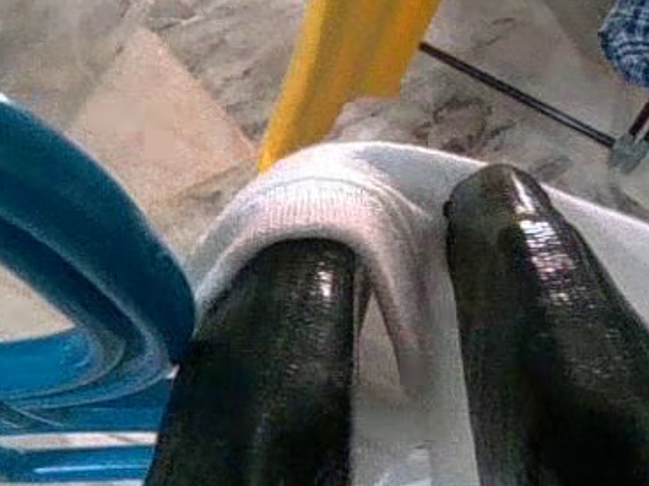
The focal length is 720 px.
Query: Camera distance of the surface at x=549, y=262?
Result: 6.9 cm.
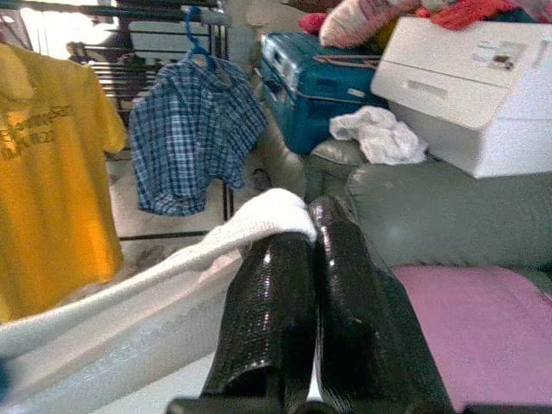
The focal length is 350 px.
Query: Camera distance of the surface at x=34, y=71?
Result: 66.3 cm.
